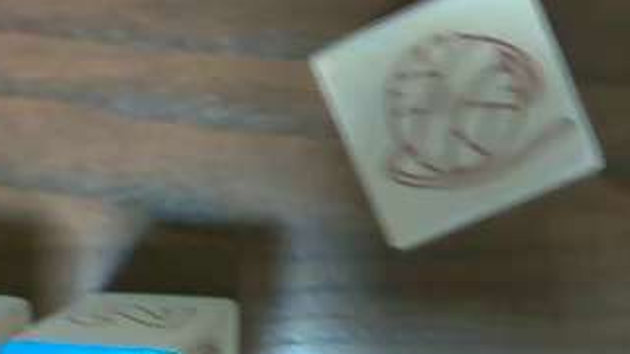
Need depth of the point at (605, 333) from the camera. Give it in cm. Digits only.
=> 11.4
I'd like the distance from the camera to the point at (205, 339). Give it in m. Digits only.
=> 0.105
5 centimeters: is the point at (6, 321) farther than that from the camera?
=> Yep
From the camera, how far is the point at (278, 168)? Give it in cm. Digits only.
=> 12.2
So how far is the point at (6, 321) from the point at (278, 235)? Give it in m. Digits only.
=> 0.054
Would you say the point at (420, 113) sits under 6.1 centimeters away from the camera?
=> Nope
